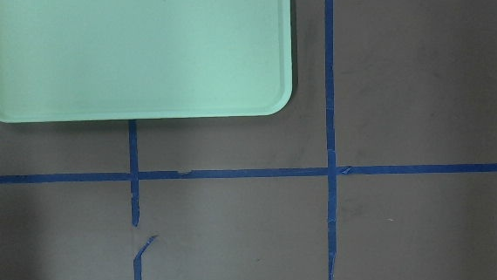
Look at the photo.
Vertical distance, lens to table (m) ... 0.499
